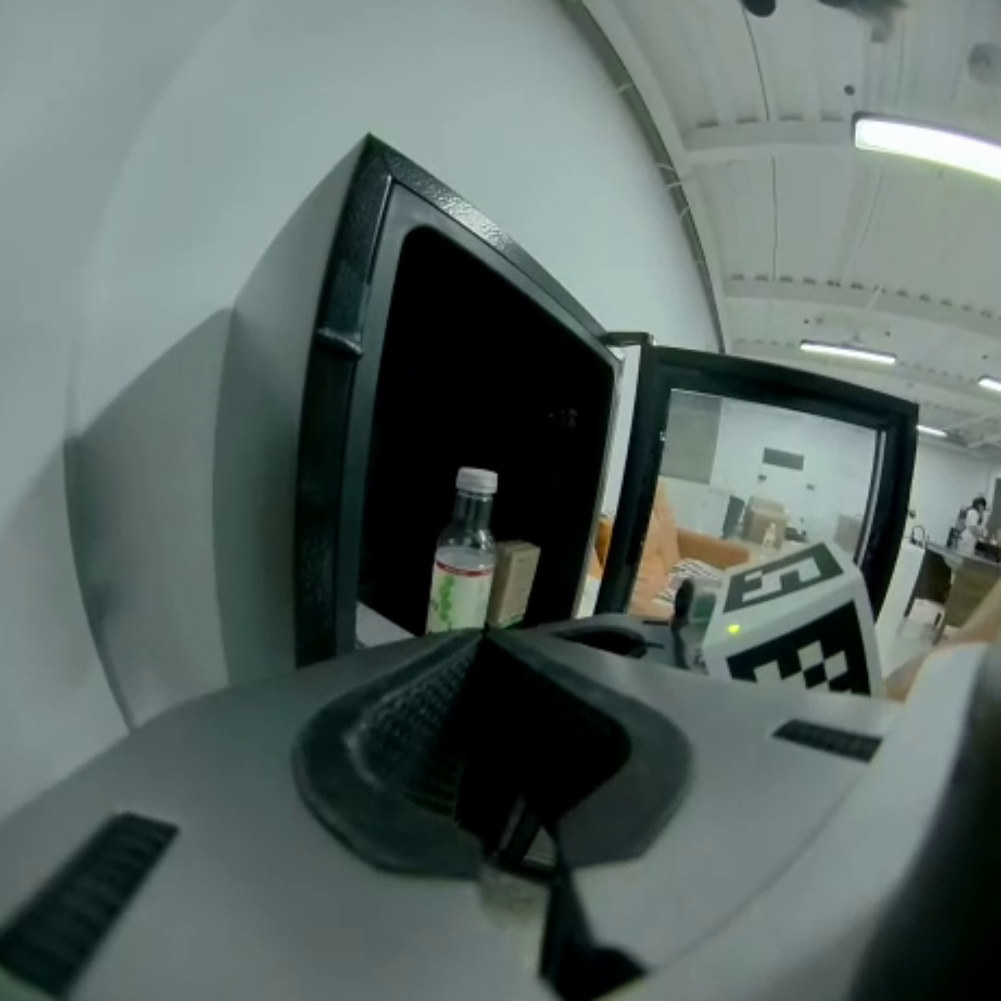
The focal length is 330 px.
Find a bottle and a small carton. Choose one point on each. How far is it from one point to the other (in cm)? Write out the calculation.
Bottle: pixel (461, 578), depth: about 31.1 cm
Small carton: pixel (520, 559), depth: about 38.6 cm
Difference across the image: about 6.8 cm
Depth difference = 38.6 - 31.1 = 7.5 cm
Total distance = sqrt(difference across the image^2 + depth difference^2) = sqrt(6.8^2 + 7.5^2) = 10.1 cm
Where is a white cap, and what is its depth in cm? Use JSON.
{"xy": [476, 480], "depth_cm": 31.9}
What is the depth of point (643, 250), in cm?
131.8
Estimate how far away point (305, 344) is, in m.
0.131
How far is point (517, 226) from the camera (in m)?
0.691
